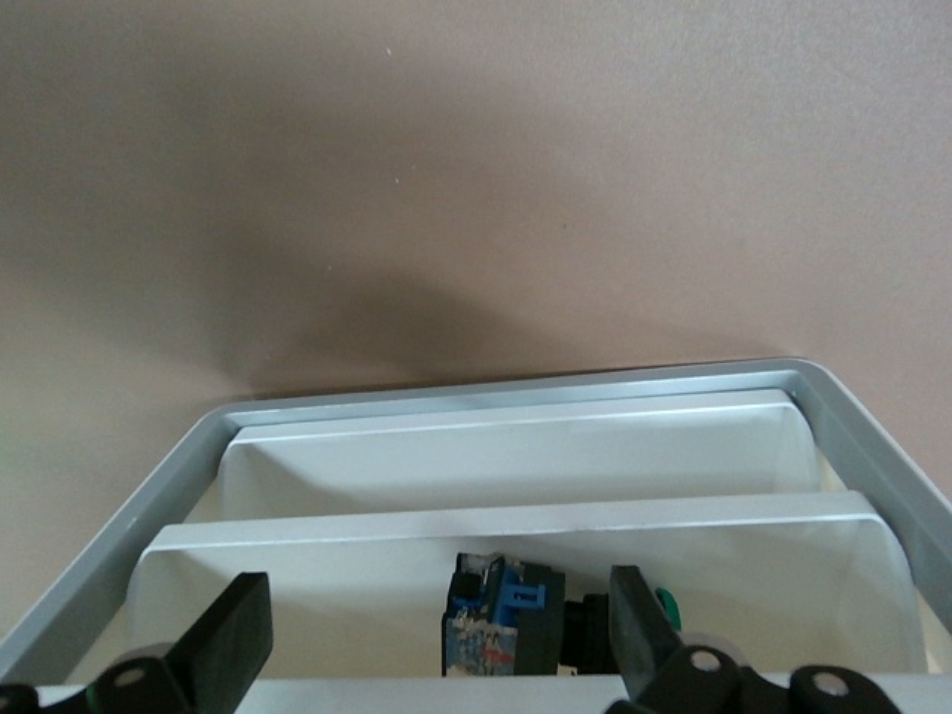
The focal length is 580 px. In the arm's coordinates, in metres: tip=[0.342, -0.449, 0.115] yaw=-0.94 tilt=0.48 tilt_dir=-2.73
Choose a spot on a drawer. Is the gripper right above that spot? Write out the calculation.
Drawer: at (521, 513)
Where the gripper would land: (444, 581)
Error right in the picture ~ 0.021 m
Error up in the picture ~ -0.009 m (measured parallel to the ground, though from here the point appears above the landing spot)
Picture right, in the arm's axes = (cos(yaw), sin(yaw)) = (cos(-0.94), sin(-0.94)) = (0.590, -0.808)
Picture up, in the arm's axes = (-sin(yaw), cos(yaw)) = (0.808, 0.590)
Move = error right * picture right + error up * picture up = 0.021 * (0.590, -0.808) + (-0.009) * (0.808, 0.590) = (0.005, -0.022) m
Goal = tip + move = (0.342, -0.449) + (0.005, -0.022) = (0.347, -0.471) m
Distance to move = sqrt(0.005**2 + (-0.022)**2) = 0.023 m
Lined up (within 0.02 m)? 0.023 >= 0.02, so no
